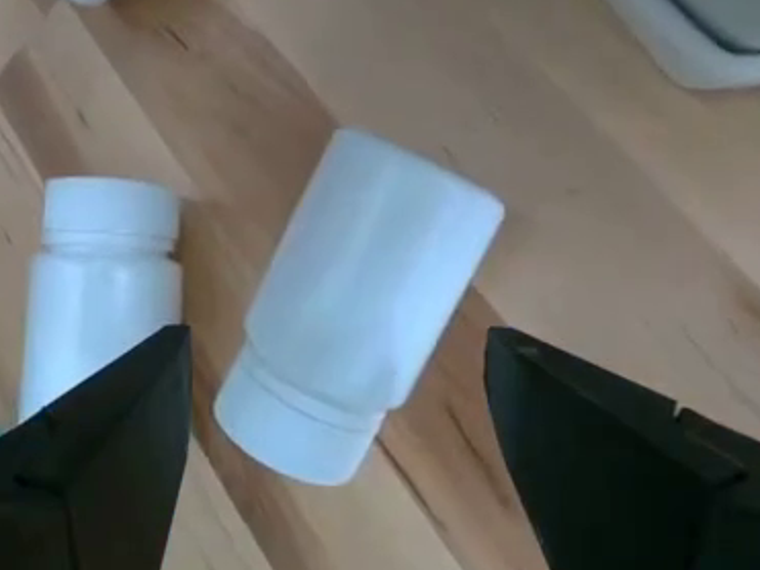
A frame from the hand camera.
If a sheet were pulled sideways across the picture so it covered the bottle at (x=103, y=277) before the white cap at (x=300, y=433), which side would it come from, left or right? left
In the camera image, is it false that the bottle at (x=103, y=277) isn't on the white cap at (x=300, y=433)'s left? yes
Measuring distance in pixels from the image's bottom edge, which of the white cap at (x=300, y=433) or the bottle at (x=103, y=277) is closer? the white cap
